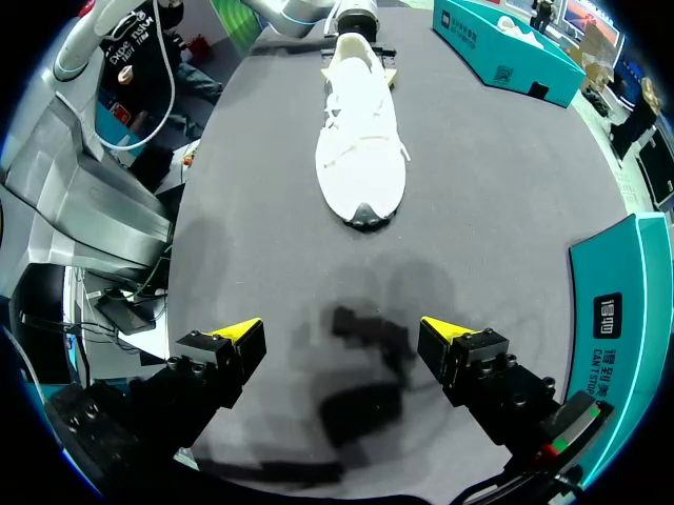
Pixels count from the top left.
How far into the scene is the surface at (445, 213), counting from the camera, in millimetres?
248mm
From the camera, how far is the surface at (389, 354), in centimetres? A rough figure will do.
21cm
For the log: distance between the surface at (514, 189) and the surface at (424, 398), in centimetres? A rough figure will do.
29cm
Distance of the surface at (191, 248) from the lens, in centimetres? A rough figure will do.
29cm
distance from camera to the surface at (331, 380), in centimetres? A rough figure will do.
21cm
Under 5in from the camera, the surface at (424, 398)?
No
